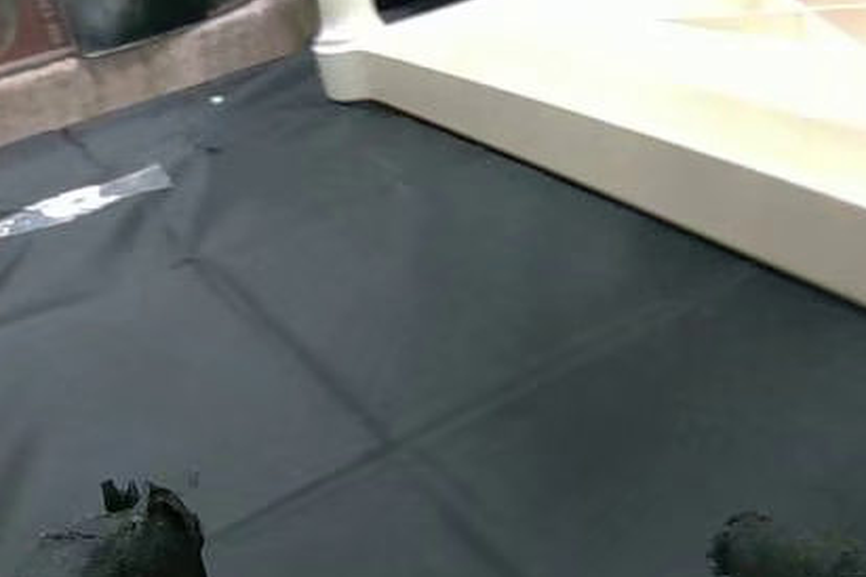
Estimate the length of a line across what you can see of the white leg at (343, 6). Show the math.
Real size ≈ 3.7 cm
Edges: (319, 9), (374, 4)
Size in pixels = √((374 − 319)² + (9 − 4)²) = 55 px
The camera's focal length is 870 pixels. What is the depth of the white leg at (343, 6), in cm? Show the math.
Distance = focal length × real size ÷ size in pixels = 870 × 3.7 ÷ 55 = 58.5 cm
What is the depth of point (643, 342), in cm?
28.2
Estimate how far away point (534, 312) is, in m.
0.310
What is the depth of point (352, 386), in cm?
29.0
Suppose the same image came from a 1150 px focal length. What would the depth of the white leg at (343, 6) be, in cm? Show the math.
Distance = focal length × real size ÷ size in pixels = 1150 × 3.7 ÷ 55 = 77.4 cm
